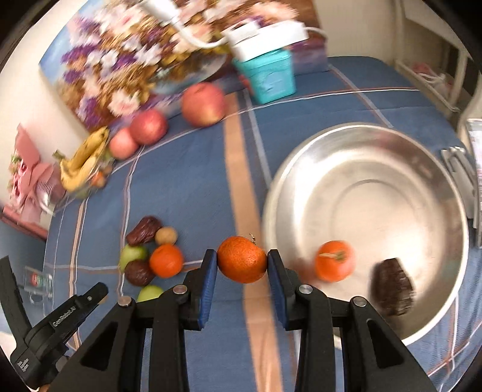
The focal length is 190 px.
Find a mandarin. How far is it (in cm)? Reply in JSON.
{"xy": [242, 258], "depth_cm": 11.3}
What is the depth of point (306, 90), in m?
0.260
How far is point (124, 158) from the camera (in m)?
0.343
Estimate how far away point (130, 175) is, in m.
0.310
